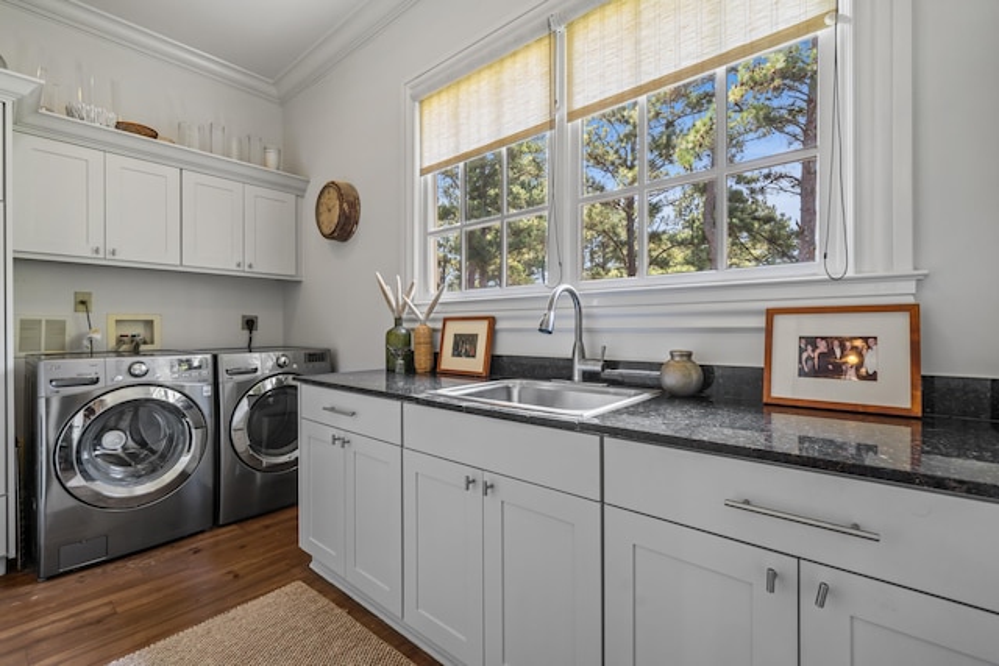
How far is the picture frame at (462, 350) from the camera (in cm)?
218.0
